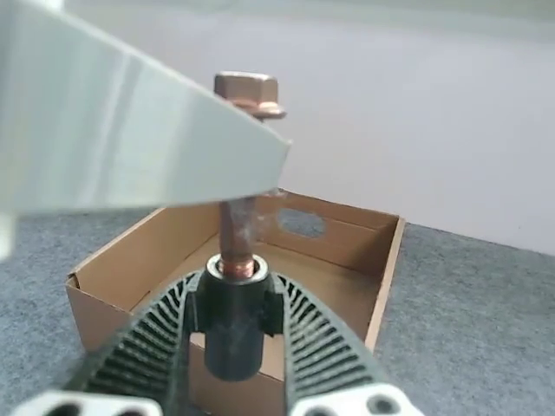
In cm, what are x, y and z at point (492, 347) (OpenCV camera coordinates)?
(17.0, 11.1, 30.3)

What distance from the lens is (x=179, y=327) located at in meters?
0.095

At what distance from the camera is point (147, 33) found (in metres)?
0.449

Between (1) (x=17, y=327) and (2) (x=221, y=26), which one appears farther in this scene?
(2) (x=221, y=26)

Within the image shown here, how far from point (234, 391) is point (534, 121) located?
0.341 meters

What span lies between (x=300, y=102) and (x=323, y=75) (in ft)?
0.122

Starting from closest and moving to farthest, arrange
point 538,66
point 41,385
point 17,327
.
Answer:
point 41,385 → point 17,327 → point 538,66

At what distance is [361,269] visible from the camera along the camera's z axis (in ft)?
1.201

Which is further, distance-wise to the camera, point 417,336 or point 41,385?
point 417,336

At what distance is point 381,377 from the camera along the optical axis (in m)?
0.081

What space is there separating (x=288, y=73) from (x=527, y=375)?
333mm

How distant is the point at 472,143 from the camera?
384mm

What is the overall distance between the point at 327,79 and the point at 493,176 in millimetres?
191

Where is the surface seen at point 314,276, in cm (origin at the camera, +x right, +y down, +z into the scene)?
(4.0, 6.8, 36.3)

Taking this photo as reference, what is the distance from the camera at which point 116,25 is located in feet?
1.508

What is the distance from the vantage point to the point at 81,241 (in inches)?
15.27

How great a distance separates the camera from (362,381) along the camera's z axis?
0.080 metres
